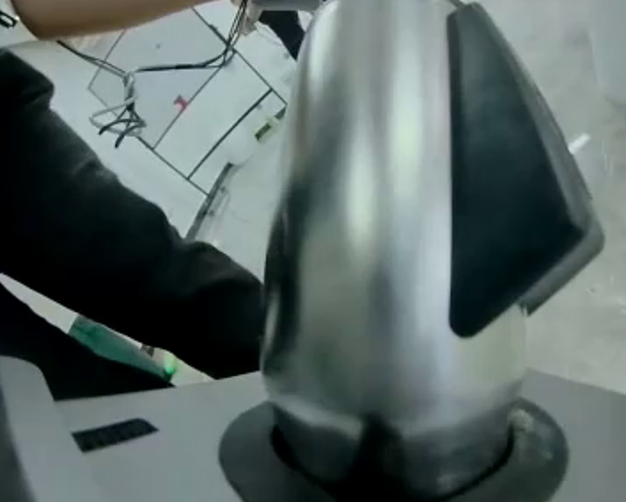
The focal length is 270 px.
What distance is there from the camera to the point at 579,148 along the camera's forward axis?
368mm

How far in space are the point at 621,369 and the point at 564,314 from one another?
0.406 ft

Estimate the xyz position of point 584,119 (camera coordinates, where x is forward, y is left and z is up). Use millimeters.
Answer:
(374, -629, 308)

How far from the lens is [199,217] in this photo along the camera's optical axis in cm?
303.6

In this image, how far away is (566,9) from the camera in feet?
1.860

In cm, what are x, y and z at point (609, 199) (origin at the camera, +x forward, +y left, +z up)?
(28.8, -52.5, 7.8)

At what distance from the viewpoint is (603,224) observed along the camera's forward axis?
11.28 inches

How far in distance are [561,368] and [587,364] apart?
41 millimetres

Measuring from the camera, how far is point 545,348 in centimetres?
30.7

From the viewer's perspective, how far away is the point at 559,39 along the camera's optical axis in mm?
538

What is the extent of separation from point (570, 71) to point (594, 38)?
23.2 cm

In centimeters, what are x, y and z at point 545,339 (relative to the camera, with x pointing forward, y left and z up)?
(31.2, -34.7, -15.6)

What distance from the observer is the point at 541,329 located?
12.73 inches

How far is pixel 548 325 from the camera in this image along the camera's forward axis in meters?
0.316

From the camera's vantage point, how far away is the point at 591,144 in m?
0.345
